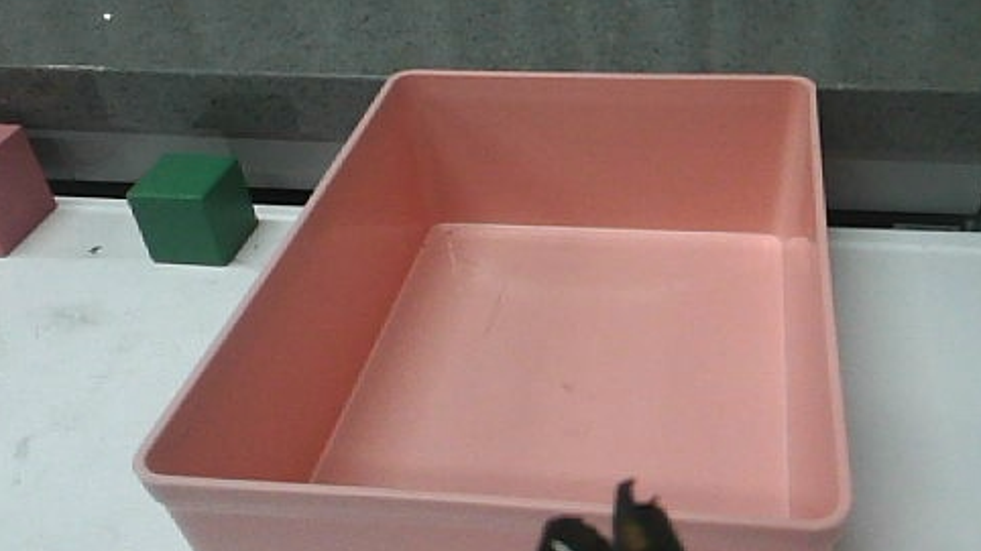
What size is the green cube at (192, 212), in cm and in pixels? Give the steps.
True size ~ 6.6 cm
Edge pixels: (192, 155), (192, 263)
Size in pixels = 263 - 155 = 108 px
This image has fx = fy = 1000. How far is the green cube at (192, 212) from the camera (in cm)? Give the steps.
Distance from the camera = focal length * true size / size in pixels = 1000 * 6.6 / 108 = 61.1 cm
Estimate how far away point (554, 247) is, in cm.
60.8
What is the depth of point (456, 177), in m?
0.611
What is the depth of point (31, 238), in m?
0.646
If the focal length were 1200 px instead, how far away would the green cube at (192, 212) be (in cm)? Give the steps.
Distance from the camera = focal length * true size / size in pixels = 1200 * 6.6 / 108 = 73.3 cm
